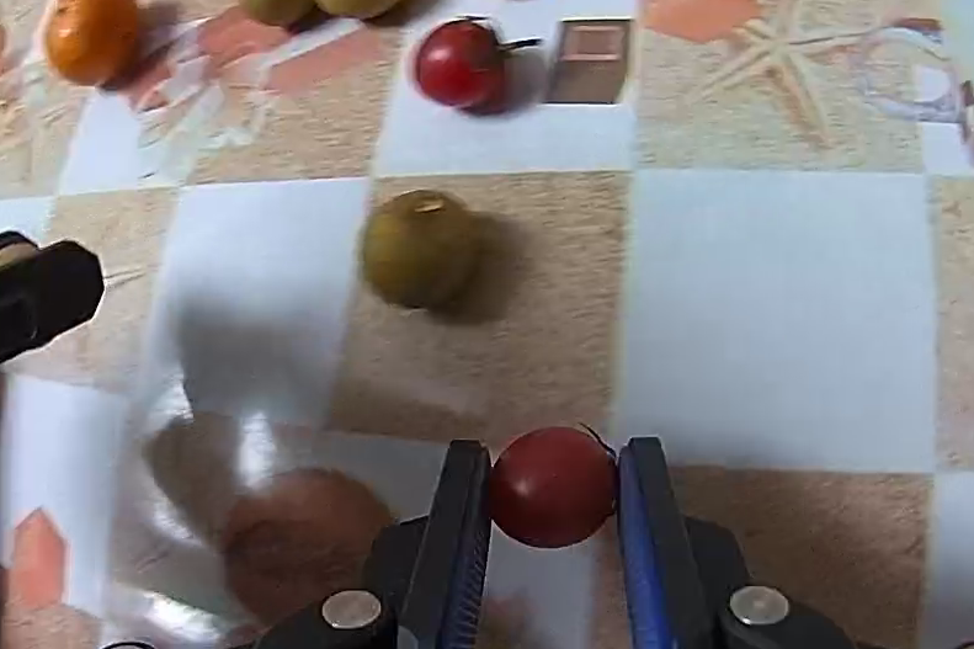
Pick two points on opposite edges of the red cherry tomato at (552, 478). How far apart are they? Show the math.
Physical size ≈ 2.0 cm
Edges: (552, 426), (552, 548)
Size in pixels = 548 - 426 = 122 px
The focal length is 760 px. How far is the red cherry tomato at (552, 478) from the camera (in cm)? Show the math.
Depth = focal length * physical size / size in pixels = 760 * 2.0 / 122 = 12.5 cm
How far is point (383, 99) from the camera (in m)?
0.194
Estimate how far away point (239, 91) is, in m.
0.211
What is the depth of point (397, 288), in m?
0.156
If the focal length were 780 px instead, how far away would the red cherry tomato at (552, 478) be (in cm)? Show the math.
Depth = focal length * physical size / size in pixels = 780 * 2.0 / 122 = 12.8 cm
